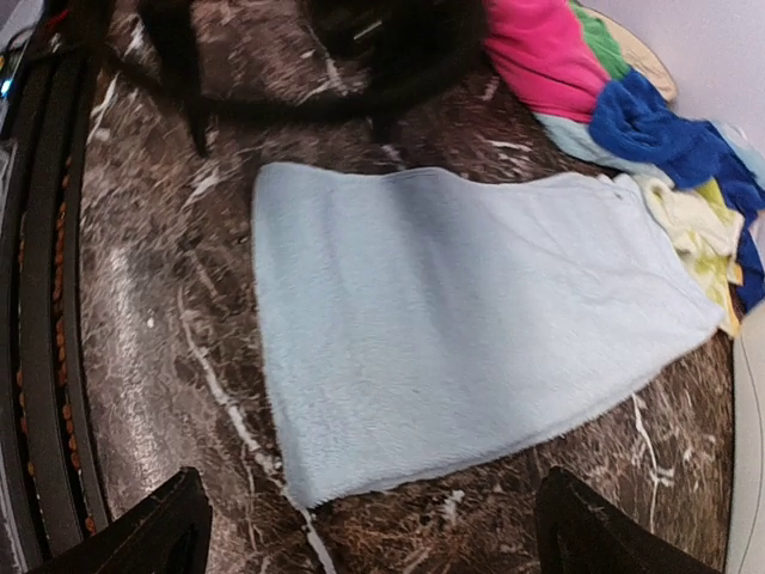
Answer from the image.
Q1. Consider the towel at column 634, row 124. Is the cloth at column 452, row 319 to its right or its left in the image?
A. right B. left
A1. B

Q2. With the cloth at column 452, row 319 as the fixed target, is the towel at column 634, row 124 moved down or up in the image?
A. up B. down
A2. B

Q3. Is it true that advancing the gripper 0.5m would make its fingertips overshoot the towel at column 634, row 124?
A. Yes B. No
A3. A

